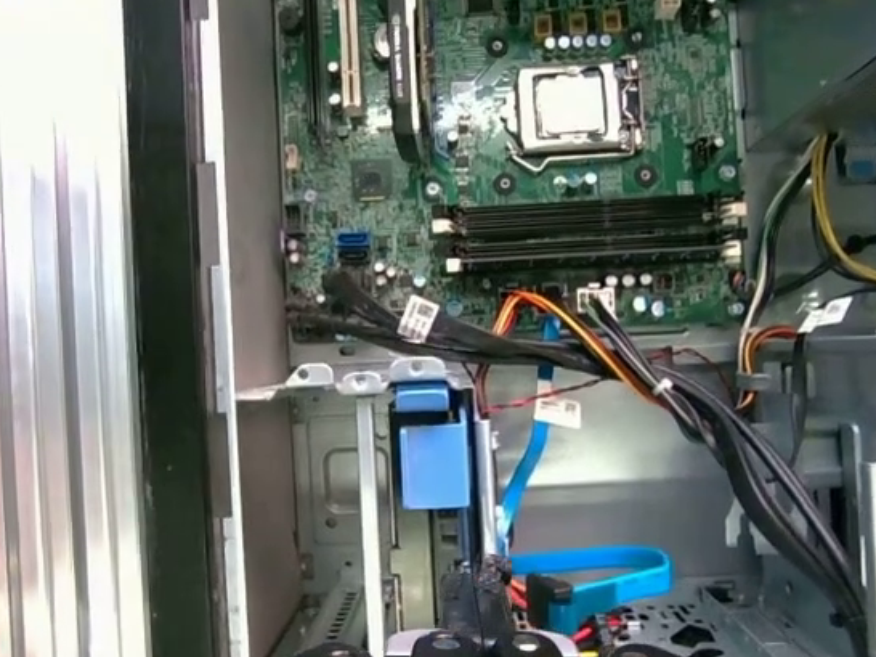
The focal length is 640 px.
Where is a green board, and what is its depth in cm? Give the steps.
Pixel: (685, 65)
Edge pixels: (285, 147), (736, 128)
Size in the image = √((736 − 285)² + (147 − 128)²) = 451 px
True size ≈ 24.1 cm
Distance = focal length × true size ÷ size in the image = 640 × 24.1 ÷ 451 = 34.2 cm
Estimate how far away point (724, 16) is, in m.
0.34
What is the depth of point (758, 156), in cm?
34.6
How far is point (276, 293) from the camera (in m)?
0.33
